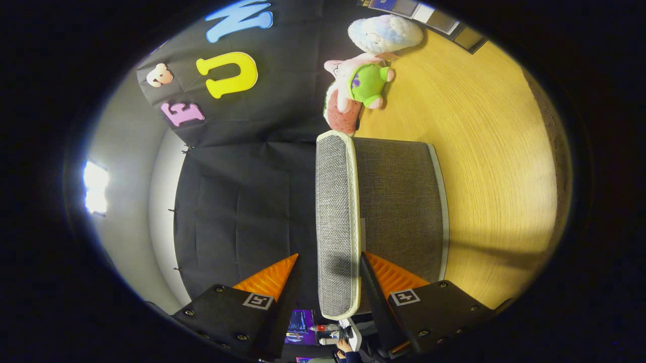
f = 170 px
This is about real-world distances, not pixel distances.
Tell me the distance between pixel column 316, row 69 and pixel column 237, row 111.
About 570 mm
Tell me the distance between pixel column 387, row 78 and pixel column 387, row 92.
About 48 mm
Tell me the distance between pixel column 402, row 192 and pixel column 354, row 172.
About 79 mm
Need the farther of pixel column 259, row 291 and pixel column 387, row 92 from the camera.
Pixel column 387, row 92
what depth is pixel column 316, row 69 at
About 513 mm
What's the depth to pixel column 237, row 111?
About 788 mm
